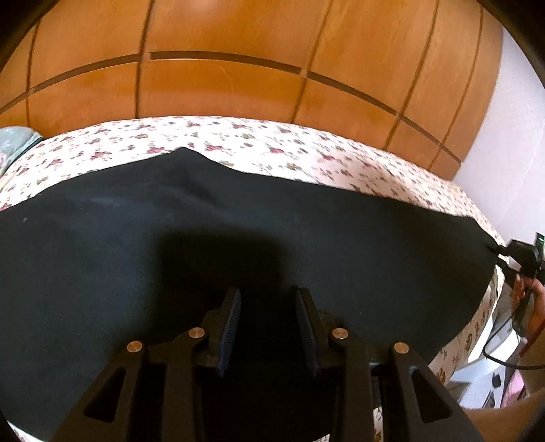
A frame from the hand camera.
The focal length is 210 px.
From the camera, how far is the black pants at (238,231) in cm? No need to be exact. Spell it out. fifteen centimetres
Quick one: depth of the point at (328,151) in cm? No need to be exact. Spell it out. thirty-eight centimetres
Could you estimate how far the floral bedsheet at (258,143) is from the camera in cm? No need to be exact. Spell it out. thirty-three centimetres
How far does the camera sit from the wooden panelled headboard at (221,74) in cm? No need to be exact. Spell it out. thirty-six centimetres
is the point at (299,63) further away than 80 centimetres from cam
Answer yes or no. no
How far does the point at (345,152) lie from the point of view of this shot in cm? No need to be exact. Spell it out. forty centimetres
